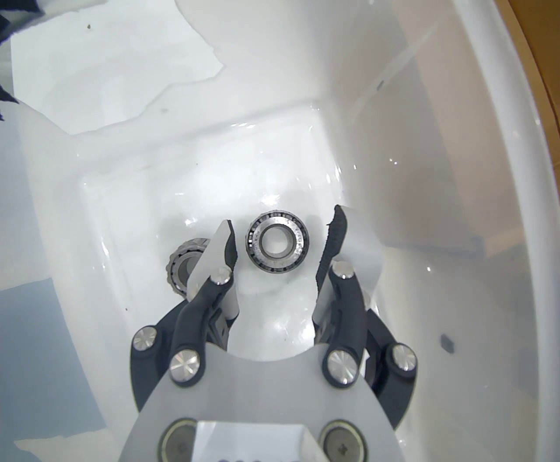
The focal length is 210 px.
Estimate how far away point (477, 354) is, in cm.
7.7
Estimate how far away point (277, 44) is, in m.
0.086
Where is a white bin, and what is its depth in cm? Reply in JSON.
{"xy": [481, 131], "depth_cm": 5.5}
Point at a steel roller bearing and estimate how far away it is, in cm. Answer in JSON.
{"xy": [277, 246], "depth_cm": 13.9}
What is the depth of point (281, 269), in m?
0.125
